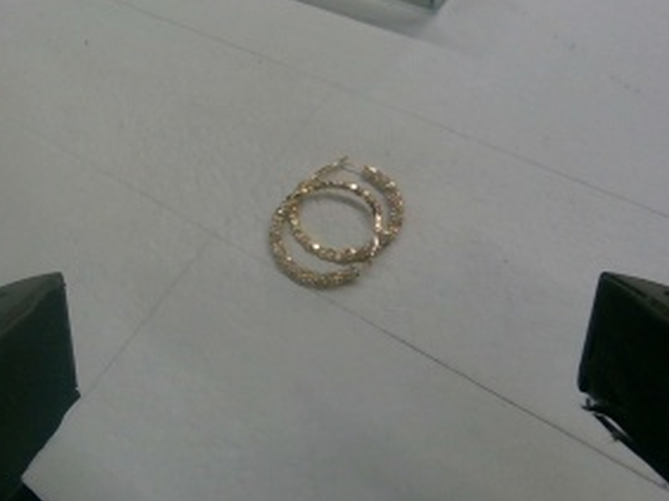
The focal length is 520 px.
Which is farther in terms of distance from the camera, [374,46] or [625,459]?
[374,46]

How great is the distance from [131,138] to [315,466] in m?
0.162

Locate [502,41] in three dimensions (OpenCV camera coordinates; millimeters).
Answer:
(77, -97, 250)

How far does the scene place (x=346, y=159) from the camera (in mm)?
219

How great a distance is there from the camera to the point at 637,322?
0.275 ft

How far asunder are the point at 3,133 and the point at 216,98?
4.12 inches

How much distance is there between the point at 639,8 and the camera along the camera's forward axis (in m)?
0.259

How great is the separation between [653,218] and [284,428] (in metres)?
0.156

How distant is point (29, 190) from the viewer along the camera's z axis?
21.5 cm

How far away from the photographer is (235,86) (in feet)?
0.791

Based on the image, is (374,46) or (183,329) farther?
(374,46)

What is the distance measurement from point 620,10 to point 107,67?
0.249m

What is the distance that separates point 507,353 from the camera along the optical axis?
18.0cm

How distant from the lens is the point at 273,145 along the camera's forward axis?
22.4cm

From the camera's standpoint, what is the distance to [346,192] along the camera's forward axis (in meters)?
0.211

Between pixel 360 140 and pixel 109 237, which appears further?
pixel 360 140

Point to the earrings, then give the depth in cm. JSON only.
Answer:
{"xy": [339, 225], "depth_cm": 20.3}

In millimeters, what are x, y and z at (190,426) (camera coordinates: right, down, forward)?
(-48, 59, 167)
